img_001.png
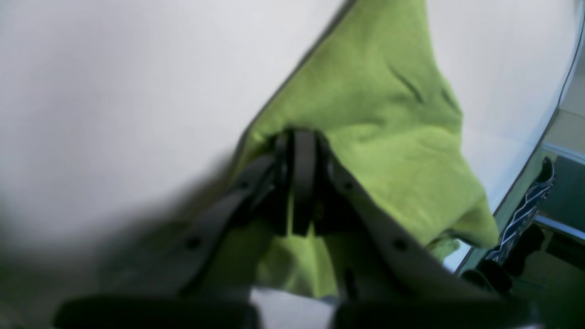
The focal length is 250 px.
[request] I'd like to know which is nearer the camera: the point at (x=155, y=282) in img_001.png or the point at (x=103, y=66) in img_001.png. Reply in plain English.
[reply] The point at (x=155, y=282) in img_001.png.
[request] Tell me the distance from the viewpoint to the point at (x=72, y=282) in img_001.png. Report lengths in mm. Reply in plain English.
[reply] The point at (x=72, y=282) in img_001.png sits about 107 millimeters away.
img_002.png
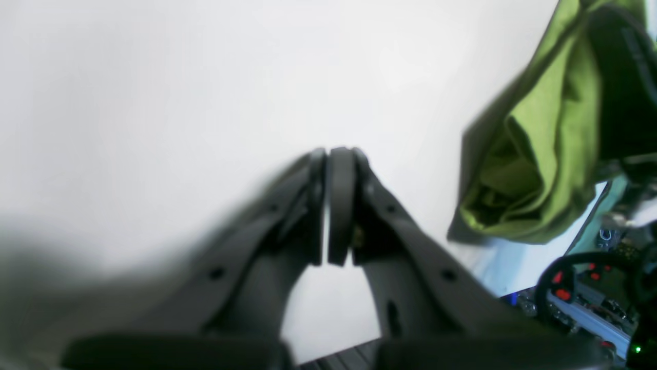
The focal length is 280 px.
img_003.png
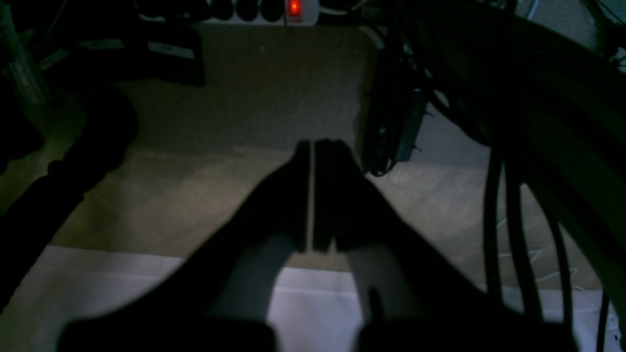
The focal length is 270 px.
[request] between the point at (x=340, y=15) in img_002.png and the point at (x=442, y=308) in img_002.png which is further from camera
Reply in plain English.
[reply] The point at (x=340, y=15) in img_002.png is deeper.
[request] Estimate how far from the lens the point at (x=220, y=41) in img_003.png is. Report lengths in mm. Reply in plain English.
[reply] About 307 millimeters from the camera.
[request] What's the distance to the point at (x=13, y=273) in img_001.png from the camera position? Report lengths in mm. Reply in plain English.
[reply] Depth: 95 millimeters.
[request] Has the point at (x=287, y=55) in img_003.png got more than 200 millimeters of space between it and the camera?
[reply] yep
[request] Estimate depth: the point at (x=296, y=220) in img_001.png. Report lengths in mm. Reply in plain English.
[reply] It's 105 millimeters away.
